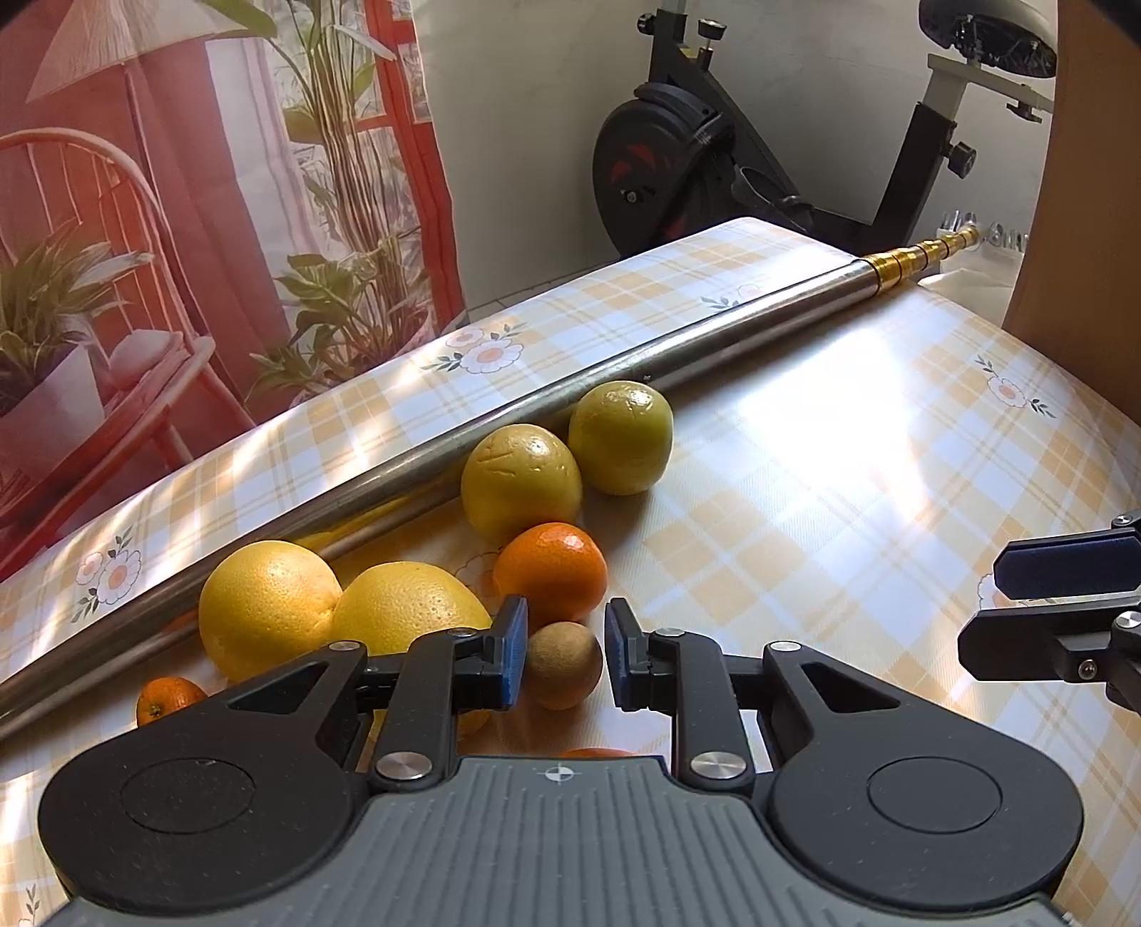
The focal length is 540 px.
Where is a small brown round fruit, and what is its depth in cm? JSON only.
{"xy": [564, 654], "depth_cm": 15.6}
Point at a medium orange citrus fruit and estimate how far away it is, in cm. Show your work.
Position in the image: (553, 565)
Opposite edges: (519, 535), (585, 614)
Span in pixels = √((585 − 519)² + (614 − 535)²) = 103 px
Real span ≈ 3.4 cm
Distance = focal length × real span / span in pixels = 540 × 3.4 / 103 = 17.8 cm
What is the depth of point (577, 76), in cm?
105.7
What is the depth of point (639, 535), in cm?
21.1
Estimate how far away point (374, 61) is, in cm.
55.2
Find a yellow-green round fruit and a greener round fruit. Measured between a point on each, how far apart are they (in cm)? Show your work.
Yellow-green round fruit: pixel (520, 480), depth ≈ 18.6 cm
Greener round fruit: pixel (620, 439), depth ≈ 20.2 cm
Gap across the image ≈ 4.0 cm
Depth gap = 20.2 − 18.6 = 1.6 cm
Distance = √(gap across the image² + depth gap²) = √(4.0² + 1.6²) = 4.3 cm
